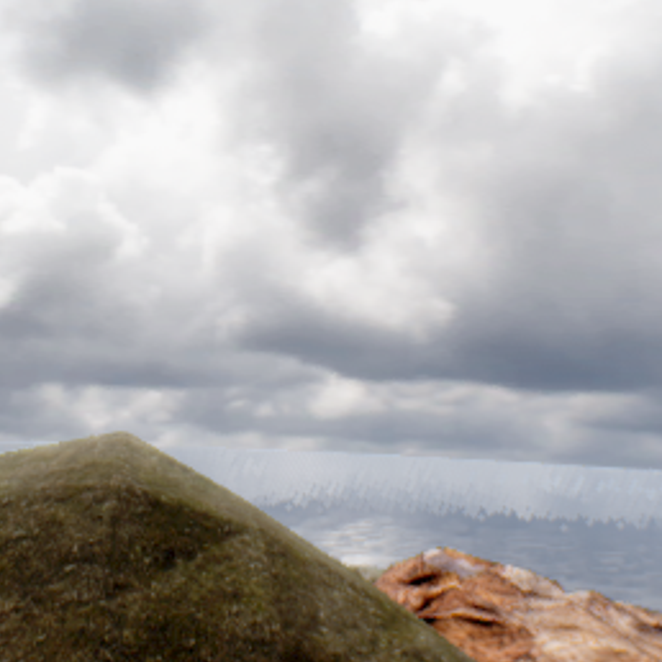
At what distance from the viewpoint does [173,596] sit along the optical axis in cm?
1019

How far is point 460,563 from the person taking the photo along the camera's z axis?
32845 mm

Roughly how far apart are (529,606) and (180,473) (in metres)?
18.2

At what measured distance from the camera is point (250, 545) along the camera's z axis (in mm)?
11590

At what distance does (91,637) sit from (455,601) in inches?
683

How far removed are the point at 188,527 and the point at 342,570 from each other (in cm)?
288

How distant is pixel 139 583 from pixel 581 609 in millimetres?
21890

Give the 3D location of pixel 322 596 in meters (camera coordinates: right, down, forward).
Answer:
(-0.32, 3.20, 11.42)

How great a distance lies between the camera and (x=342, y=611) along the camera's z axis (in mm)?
11389

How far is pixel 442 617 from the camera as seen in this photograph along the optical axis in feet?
76.3

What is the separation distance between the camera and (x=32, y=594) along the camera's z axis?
32.0ft

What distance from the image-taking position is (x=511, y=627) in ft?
75.4

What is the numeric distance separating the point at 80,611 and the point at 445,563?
24466 mm

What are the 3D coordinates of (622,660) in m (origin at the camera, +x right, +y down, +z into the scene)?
(5.63, 6.62, 21.17)

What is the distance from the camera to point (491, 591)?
30033mm

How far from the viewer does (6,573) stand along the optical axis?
10001 mm

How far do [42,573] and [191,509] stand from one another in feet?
7.68

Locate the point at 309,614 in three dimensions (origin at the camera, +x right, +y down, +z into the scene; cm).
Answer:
(-45, 325, 1083)
